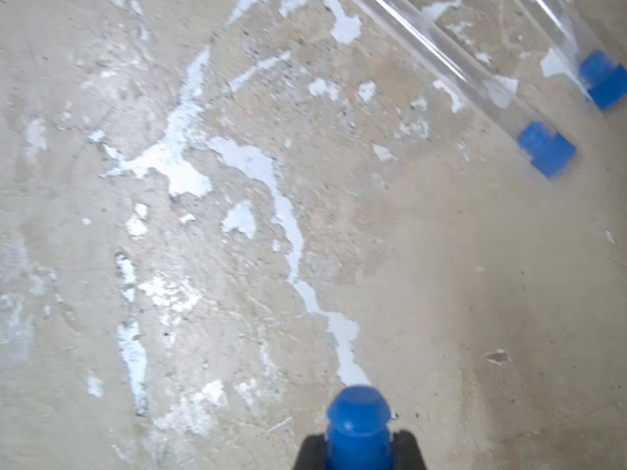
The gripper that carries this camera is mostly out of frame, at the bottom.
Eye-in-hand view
Relative to the gripper's fingertips, the test tube near <454, 67> is positioned 44 millimeters right, 58 millimeters up and 136 millimeters forward.
The gap between the jaw tips and the blue stopper near <360, 438> is about 15 millimeters.
